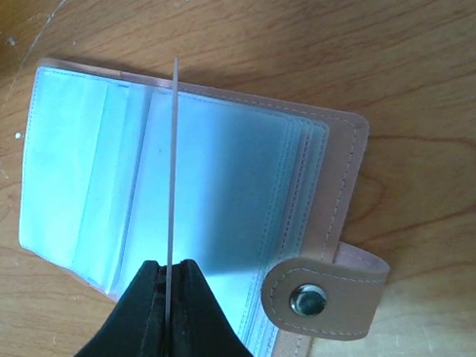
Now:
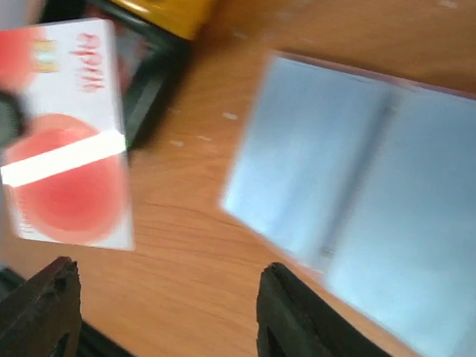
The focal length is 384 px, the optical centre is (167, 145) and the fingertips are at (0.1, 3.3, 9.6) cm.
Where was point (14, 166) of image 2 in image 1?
out of view
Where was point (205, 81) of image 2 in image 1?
out of view
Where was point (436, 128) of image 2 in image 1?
[189, 130]
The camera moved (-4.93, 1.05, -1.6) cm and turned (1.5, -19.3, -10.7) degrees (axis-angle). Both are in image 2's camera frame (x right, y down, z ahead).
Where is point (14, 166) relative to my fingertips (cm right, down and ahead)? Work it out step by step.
In image 1: out of view, so can't triangulate
Depth by eye ≈ 15.9 cm
Right of the camera = (x − centre x) × depth / focal length = (14 − 167) × 15.9 / 384 = -6.3 cm
Down from the camera = (y − centre y) × depth / focal length = (166 − 145) × 15.9 / 384 = 0.9 cm
From the fingertips = (right, down, depth) − fingertips = (-6.3, 0.9, 15.9) − (0.1, 3.3, 9.6) = (-6.4, -2.4, 6.3) cm
If I closed now, would that point be between the fingertips? no
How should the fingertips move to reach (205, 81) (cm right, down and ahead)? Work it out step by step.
In image 1: out of view, so can't triangulate
Depth by eye ≈ 27.8 cm
Right of the camera = (x − centre x) × depth / focal length = (205 − 167) × 27.8 / 384 = 2.8 cm
Down from the camera = (y − centre y) × depth / focal length = (81 − 145) × 27.8 / 384 = -4.6 cm
From the fingertips = (right, down, depth) − fingertips = (2.8, -4.6, 27.8) − (0.1, 3.3, 9.6) = (2.7, -7.9, 18.2) cm
If I closed now, would that point be between the fingertips? no
